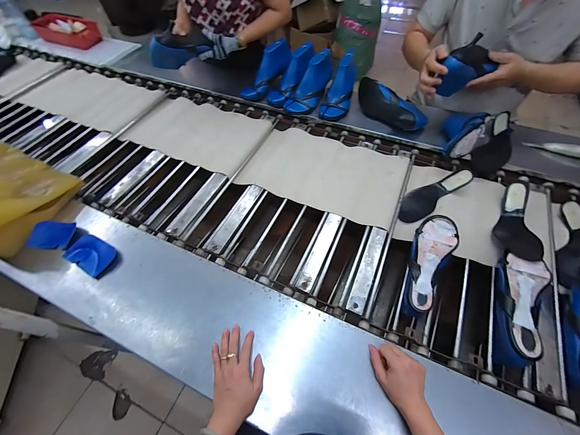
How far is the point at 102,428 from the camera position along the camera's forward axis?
1.065 m

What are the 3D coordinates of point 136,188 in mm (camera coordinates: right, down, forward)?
(-508, -98, 843)

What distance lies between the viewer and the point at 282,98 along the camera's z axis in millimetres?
970

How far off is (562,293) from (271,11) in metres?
1.223

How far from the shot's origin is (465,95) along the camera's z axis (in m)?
0.905

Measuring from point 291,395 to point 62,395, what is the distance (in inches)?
49.81

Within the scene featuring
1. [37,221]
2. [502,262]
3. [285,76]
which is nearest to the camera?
[502,262]

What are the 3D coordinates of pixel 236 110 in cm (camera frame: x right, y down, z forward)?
(-22.0, -43.6, 103.8)

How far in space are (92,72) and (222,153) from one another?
96.2cm

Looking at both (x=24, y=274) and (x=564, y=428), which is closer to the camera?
(x=564, y=428)

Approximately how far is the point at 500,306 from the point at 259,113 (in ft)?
3.188

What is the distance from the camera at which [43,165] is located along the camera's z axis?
0.793m

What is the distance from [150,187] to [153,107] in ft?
1.554

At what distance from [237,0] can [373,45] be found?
5.538 feet

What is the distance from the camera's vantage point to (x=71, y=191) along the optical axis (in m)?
0.770

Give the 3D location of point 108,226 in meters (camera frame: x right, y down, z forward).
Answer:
(-0.502, 0.024, 0.706)

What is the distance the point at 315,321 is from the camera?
56.4 centimetres

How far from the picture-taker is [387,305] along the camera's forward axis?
0.857 m

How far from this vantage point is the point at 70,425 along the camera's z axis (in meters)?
1.077

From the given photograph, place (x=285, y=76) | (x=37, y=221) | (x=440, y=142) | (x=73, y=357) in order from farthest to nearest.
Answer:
(x=73, y=357) → (x=285, y=76) → (x=440, y=142) → (x=37, y=221)

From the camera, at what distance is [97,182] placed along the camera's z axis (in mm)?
837

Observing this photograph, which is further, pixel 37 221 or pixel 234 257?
pixel 234 257

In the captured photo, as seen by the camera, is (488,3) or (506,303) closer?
(506,303)
